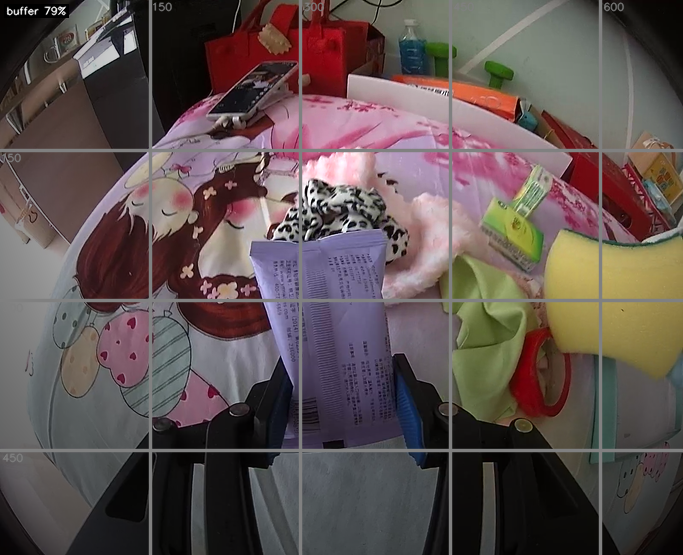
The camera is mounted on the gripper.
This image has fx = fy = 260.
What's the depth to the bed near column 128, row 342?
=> Maybe 14.7 cm.
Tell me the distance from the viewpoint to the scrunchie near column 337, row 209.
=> The depth is 14.1 cm.
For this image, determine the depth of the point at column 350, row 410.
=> That's 10.1 cm.
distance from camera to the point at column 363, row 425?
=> Around 10.2 cm.
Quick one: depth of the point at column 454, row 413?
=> Maybe 7.5 cm.
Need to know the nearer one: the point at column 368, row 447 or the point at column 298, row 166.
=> The point at column 368, row 447 is closer.
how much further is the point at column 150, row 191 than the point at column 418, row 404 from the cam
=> Around 11.6 cm, I think.
